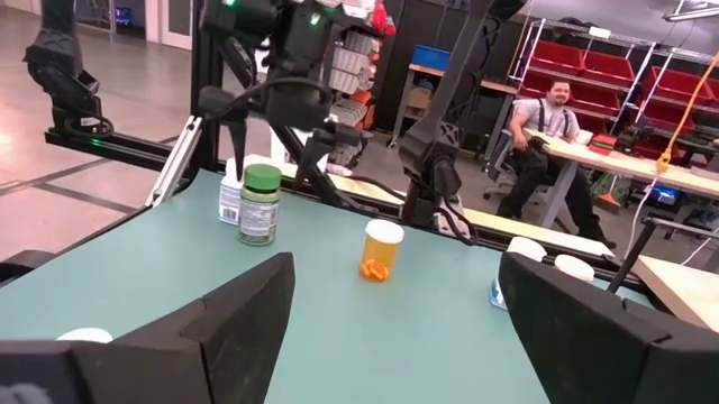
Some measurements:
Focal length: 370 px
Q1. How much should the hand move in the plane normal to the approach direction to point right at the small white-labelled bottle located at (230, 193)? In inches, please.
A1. Move 7.1 in to the left and 3.9 in down.

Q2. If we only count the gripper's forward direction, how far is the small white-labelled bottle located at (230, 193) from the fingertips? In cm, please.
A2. 35.1 cm along the approach axis.

